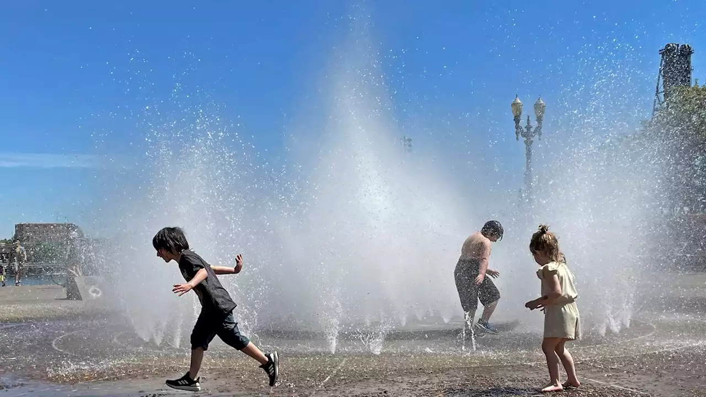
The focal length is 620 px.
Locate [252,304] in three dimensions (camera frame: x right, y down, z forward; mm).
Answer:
(-1457, 1537, 9047)

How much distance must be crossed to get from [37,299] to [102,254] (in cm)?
626

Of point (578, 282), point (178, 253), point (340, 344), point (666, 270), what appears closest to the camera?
point (178, 253)

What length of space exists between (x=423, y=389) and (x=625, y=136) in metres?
11.9

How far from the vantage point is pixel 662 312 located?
1021cm

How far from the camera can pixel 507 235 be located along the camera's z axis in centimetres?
1436

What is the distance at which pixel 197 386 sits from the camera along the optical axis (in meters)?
4.49

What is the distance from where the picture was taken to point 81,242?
1443cm

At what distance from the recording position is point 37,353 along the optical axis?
7.00 meters

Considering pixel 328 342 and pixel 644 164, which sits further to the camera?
pixel 644 164

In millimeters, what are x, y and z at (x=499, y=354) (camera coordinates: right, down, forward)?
(1456, 1544, 6191)

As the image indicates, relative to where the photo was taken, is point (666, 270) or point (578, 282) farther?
point (666, 270)

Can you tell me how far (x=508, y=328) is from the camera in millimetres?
7840

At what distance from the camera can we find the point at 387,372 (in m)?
5.31

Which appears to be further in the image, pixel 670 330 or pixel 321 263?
pixel 321 263

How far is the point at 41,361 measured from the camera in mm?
6418

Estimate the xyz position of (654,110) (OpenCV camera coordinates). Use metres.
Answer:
(12.19, -3.56, 25.27)

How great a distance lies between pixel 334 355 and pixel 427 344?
3.79 feet

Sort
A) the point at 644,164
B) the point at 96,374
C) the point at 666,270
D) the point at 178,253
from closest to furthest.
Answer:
the point at 178,253, the point at 96,374, the point at 644,164, the point at 666,270

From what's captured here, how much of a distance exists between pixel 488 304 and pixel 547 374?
192 cm

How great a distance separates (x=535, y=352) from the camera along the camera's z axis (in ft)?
20.5

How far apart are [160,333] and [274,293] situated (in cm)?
203

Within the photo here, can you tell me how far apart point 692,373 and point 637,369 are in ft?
1.36
